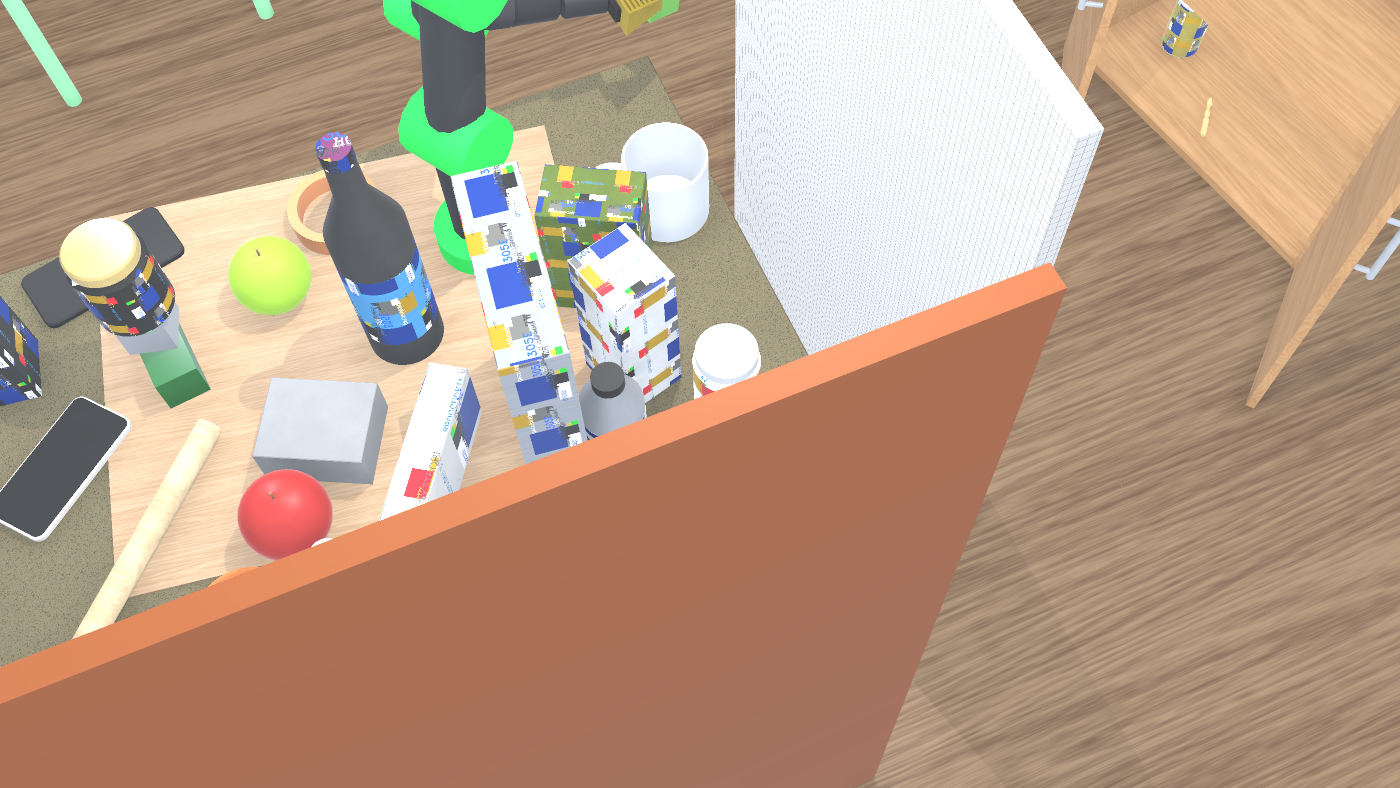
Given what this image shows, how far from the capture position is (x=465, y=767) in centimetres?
114.2

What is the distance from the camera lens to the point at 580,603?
3.090ft

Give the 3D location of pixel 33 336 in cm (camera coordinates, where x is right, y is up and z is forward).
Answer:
(-67.6, 5.8, 142.4)

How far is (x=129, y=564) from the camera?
1.29m

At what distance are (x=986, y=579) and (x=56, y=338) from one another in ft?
4.28

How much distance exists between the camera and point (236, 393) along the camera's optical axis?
139.8 cm

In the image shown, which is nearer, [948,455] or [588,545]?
[588,545]

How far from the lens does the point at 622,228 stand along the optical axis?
1.26 meters

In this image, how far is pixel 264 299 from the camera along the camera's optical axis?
138.9 centimetres

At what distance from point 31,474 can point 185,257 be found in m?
0.27

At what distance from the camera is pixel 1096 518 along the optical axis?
2126 mm

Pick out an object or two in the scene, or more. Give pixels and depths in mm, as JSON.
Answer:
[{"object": "jar", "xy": [117, 277], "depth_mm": 1248}, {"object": "box", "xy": [435, 440], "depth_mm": 1269}]

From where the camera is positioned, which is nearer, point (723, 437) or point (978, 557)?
point (723, 437)

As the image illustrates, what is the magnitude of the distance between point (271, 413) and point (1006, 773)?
1154 mm

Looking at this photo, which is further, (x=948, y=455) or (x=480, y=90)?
(x=480, y=90)

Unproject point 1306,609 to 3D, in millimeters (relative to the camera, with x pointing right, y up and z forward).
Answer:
(887, -315, 2052)

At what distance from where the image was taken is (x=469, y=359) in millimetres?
1411

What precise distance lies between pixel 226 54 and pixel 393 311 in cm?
150.4
